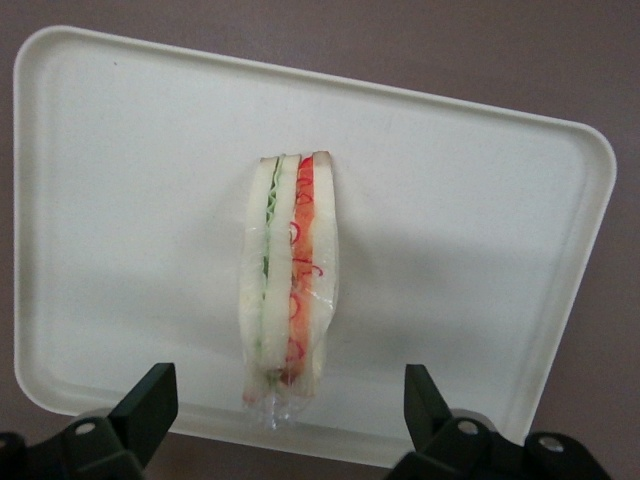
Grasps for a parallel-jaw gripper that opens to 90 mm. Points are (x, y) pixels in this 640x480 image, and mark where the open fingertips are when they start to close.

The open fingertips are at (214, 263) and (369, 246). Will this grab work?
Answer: Yes

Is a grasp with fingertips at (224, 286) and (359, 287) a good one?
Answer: Yes

